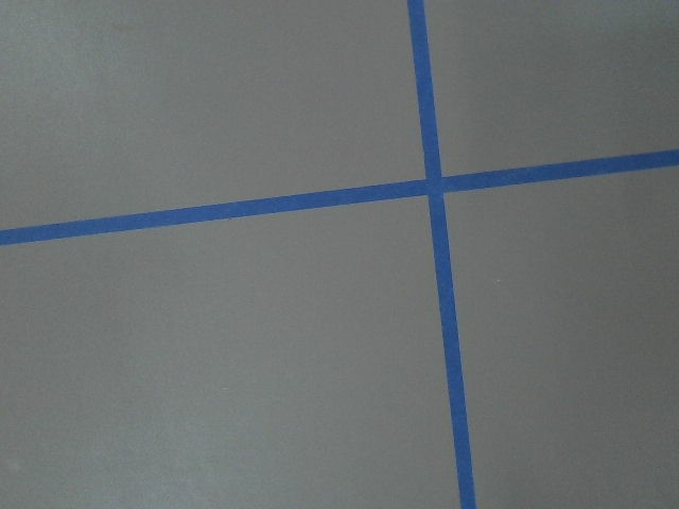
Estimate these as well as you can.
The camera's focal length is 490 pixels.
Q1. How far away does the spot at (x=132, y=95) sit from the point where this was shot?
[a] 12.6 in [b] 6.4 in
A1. a

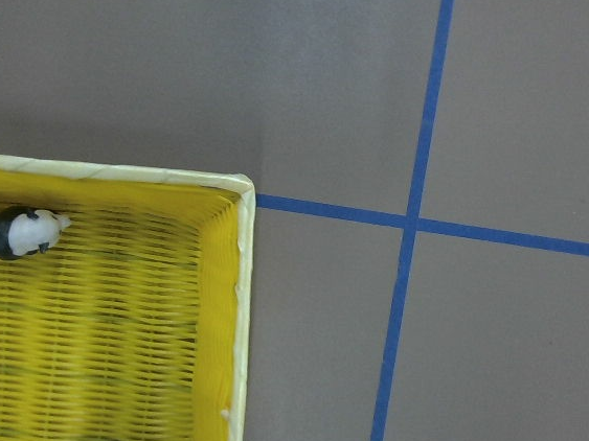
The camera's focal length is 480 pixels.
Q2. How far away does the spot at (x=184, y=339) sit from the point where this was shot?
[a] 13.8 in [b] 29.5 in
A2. a

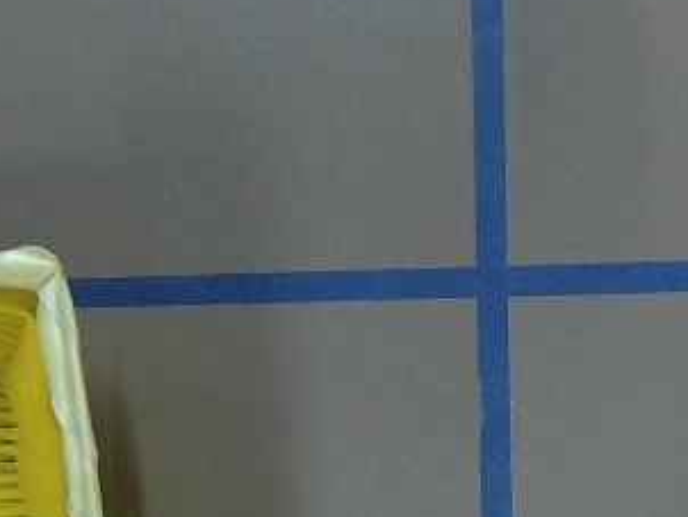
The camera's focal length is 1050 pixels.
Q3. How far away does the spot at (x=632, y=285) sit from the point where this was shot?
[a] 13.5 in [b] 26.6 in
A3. a

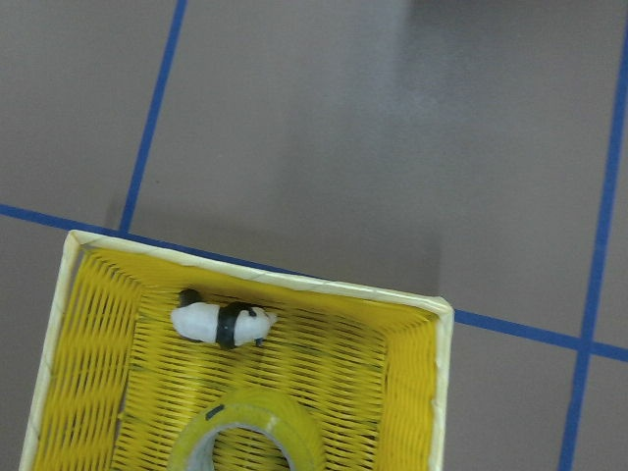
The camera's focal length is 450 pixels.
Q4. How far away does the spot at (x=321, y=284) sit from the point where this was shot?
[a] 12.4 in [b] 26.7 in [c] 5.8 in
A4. a

